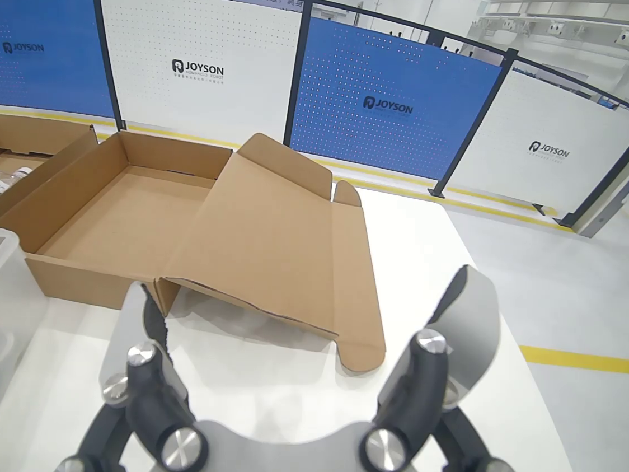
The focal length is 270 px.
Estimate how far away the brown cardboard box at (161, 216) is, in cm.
37.9
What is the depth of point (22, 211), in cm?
31.1
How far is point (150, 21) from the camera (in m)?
1.808
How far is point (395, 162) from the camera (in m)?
2.404
